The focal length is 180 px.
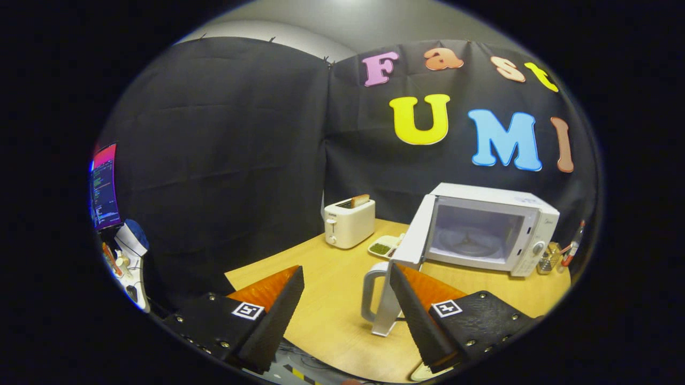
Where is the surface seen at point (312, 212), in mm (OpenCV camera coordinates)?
(-209, 89, 1023)

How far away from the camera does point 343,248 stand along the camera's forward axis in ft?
1.958

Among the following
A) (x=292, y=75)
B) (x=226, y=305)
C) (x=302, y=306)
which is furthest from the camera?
(x=292, y=75)

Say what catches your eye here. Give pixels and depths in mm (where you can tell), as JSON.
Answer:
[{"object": "little glass jar", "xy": [548, 259]}, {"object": "round glass plate", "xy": [471, 243]}, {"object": "small white tray", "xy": [382, 247], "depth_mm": 585}, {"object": "microwave door", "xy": [413, 246]}, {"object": "white microwave", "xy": [495, 227], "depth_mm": 461}, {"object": "white toaster", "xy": [348, 222], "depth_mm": 561}]

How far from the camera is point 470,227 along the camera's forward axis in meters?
0.530

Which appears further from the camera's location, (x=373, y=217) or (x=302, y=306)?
(x=373, y=217)

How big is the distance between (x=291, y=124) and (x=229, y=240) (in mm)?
737

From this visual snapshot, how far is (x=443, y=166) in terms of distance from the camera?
2.296ft

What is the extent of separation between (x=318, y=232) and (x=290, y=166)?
502 millimetres

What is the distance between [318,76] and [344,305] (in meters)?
1.317

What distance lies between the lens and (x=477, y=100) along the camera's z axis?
0.502 meters

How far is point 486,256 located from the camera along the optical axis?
37.3 centimetres

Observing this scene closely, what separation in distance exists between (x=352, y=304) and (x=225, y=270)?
70.7cm

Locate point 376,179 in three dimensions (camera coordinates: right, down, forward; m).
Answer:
(0.152, -0.118, 0.908)

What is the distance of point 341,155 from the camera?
0.998 m

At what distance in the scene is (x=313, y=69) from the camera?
811 millimetres

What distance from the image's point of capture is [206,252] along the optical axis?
0.576 m

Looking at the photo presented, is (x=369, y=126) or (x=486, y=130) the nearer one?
(x=486, y=130)
